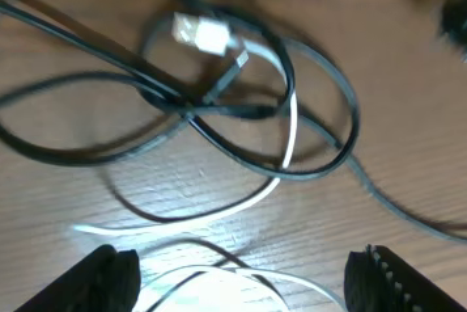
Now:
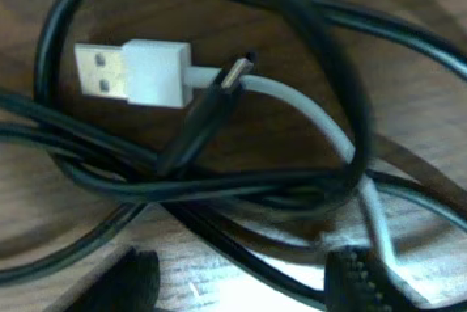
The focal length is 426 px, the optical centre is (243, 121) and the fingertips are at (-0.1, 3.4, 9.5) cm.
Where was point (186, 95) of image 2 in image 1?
[224, 49]
